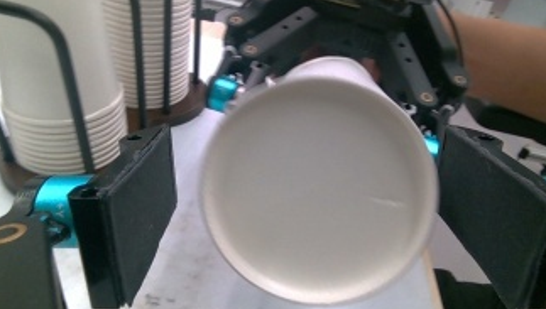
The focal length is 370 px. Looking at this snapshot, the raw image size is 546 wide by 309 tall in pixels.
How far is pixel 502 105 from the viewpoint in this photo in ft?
1.028

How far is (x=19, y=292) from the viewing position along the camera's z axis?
0.172 feet

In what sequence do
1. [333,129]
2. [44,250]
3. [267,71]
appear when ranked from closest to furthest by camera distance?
[44,250], [333,129], [267,71]

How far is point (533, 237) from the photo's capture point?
0.070m

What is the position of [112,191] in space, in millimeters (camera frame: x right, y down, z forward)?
(-32, 7, 72)

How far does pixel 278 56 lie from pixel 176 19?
145 millimetres

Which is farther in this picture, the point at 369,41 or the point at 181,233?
the point at 181,233

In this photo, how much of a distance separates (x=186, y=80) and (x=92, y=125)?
129 millimetres

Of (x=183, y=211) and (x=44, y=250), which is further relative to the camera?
(x=183, y=211)

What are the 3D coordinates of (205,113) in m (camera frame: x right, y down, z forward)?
(-0.066, -0.039, 0.354)

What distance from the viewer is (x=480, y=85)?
295 mm

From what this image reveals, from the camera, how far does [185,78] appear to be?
34.1 centimetres

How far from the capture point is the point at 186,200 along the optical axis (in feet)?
0.864

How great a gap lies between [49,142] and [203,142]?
12.0 cm

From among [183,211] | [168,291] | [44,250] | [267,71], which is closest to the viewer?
[44,250]

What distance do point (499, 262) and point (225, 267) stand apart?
174 millimetres

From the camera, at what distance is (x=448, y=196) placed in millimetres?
97

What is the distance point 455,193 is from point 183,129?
0.270 m

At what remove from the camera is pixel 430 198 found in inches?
3.17

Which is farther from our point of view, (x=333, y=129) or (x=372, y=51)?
(x=372, y=51)

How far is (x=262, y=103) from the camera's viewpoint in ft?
0.263

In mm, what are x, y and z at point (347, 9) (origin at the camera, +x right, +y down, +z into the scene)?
(37, -74, 183)

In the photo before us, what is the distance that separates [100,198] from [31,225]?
0.50 inches
